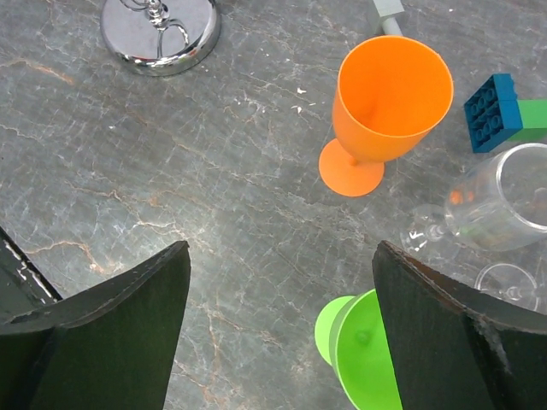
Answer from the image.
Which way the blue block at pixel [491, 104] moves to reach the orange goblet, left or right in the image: left.
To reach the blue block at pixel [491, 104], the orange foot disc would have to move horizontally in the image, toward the right.
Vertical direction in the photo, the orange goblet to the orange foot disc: down.
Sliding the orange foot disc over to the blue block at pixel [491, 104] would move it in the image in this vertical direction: up.
